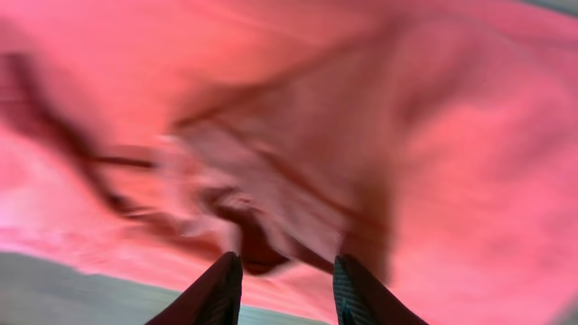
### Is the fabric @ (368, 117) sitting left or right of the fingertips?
right

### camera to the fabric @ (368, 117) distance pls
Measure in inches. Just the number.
5.0

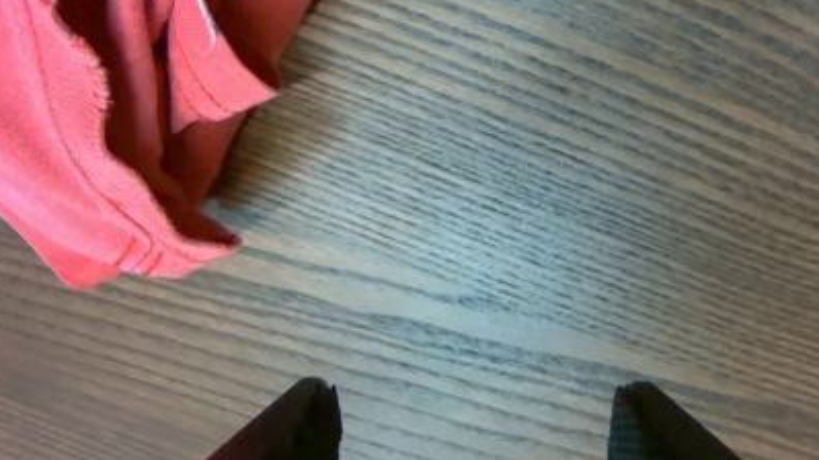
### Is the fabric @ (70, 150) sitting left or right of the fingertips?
left

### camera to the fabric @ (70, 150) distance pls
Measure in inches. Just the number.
5.6

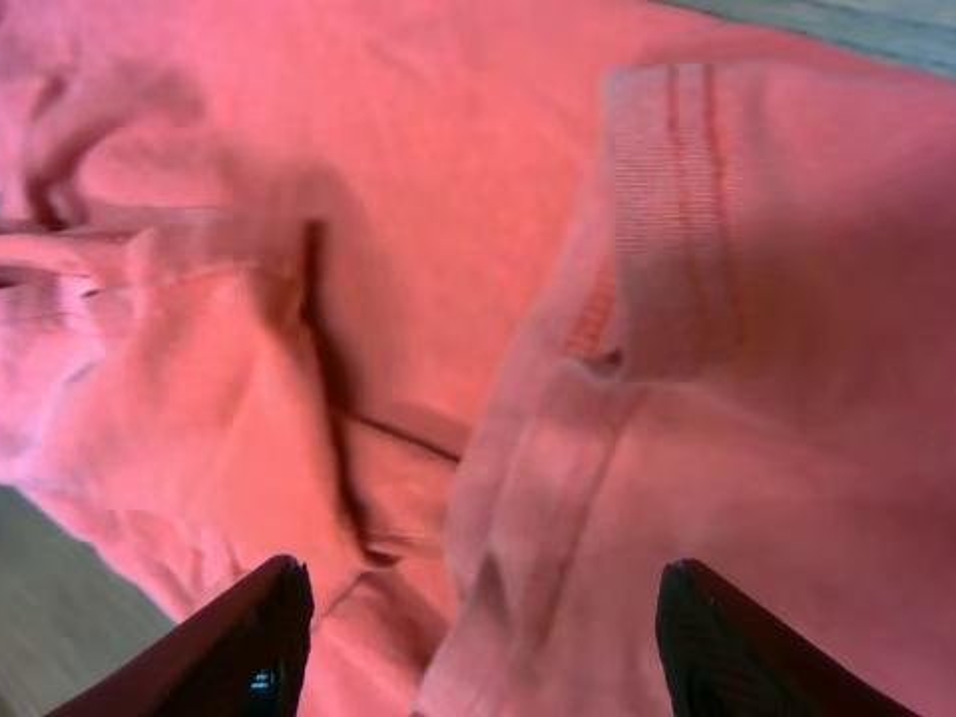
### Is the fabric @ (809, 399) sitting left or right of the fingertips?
right

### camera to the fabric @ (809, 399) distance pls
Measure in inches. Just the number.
4.8

